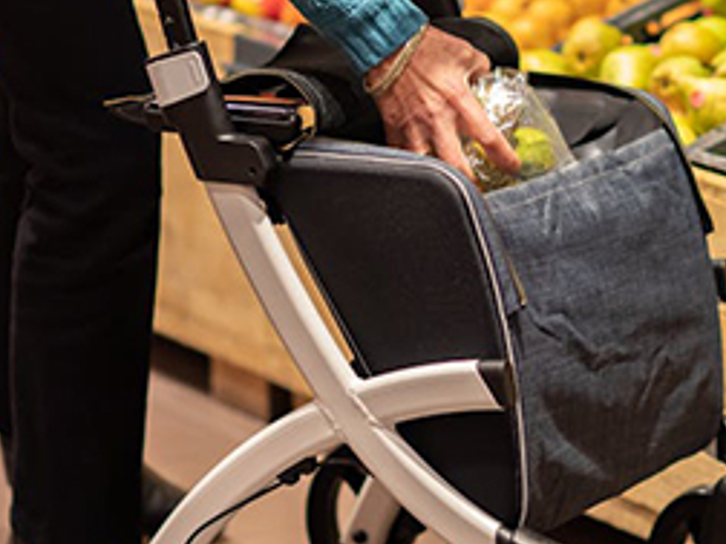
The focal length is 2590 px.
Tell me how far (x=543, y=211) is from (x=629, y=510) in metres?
0.96

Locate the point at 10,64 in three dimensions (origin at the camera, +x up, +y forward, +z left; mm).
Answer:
(248, 3126, 420)

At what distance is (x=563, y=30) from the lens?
4.10 metres

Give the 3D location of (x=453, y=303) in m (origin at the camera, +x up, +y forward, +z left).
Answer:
(-0.03, 2.69, -0.09)

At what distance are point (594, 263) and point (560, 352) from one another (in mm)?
114

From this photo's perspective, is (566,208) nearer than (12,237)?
Yes

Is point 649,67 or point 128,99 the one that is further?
point 649,67

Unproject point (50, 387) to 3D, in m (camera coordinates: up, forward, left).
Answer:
(-0.14, 3.21, 0.38)

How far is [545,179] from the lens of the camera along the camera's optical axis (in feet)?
8.98

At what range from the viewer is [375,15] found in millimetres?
2695

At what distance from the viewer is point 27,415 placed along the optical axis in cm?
324

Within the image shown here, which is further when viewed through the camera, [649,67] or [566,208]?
[649,67]

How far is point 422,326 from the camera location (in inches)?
107

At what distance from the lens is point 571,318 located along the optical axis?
2.71 m

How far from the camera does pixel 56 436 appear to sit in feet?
10.5

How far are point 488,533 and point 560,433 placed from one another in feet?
0.43

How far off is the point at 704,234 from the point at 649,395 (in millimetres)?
216

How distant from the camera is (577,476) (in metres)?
2.74

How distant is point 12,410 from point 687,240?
1.00 metres

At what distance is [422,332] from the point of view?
2.73 m

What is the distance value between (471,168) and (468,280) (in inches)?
6.8
